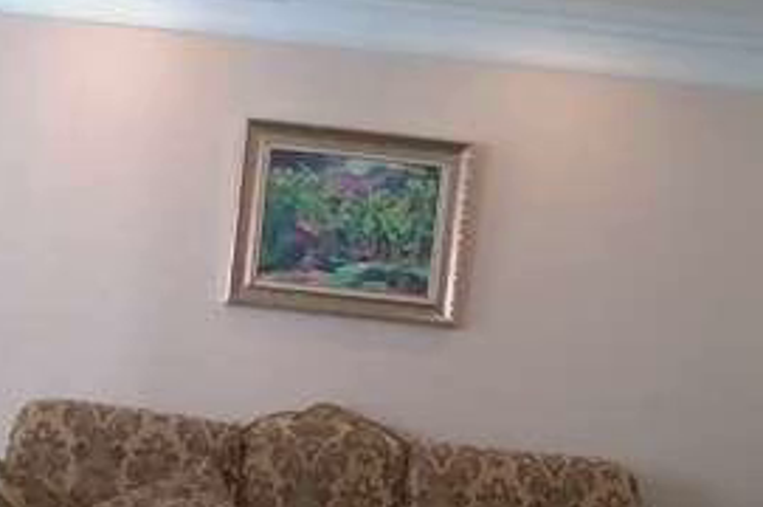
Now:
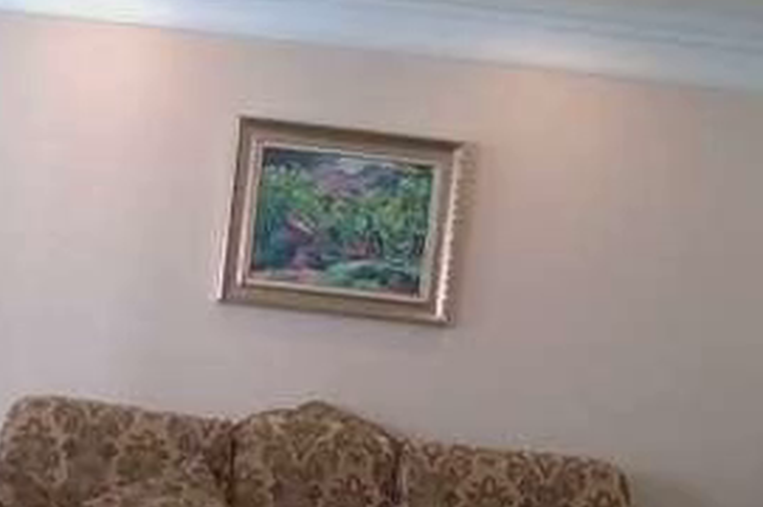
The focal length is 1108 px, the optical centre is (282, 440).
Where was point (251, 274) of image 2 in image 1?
[259, 276]
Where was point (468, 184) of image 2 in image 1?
[476, 185]
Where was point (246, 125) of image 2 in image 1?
[252, 127]
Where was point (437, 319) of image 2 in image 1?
[445, 320]
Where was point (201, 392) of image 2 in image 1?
[209, 395]
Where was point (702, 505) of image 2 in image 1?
[711, 505]
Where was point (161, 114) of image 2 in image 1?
[168, 116]
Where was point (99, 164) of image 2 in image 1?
[107, 167]
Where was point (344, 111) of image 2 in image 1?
[352, 112]
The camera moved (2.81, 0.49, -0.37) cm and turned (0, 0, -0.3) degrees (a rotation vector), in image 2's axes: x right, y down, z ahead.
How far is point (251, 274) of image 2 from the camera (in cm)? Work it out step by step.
In image 1: (259, 276)
Lens distortion: small
Without the rotation = (259, 276) rotated by (0, 0, 0.3) degrees = (260, 276)
Parallax in x = 260 − 251 = 9 px, too small to triangulate
Depth ≈ 384.3 cm
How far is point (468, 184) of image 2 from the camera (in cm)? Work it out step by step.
In image 1: (476, 185)
Lens distortion: small
Without the rotation = (476, 185) rotated by (0, 0, 0.3) degrees = (477, 186)
Parallax in x = 477 − 468 = 9 px, too small to triangulate
Depth ≈ 385.6 cm
